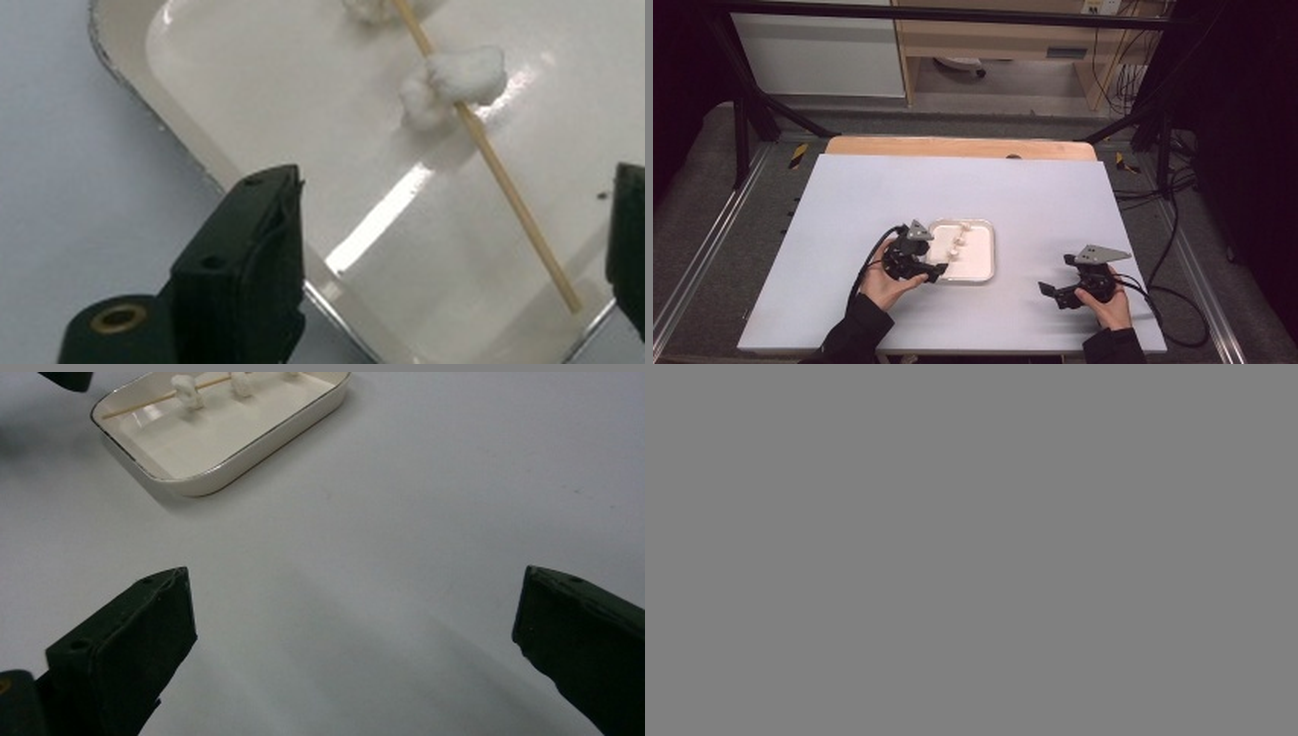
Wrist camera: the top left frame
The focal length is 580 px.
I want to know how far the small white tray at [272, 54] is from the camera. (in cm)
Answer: 16.5 cm
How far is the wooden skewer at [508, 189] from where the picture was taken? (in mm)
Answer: 146 mm
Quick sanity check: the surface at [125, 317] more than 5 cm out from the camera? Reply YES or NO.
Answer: YES
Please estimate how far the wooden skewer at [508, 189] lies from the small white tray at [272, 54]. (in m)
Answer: 0.075 m
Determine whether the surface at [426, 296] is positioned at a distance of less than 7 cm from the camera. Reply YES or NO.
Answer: NO
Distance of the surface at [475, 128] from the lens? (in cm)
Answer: 14.9 cm
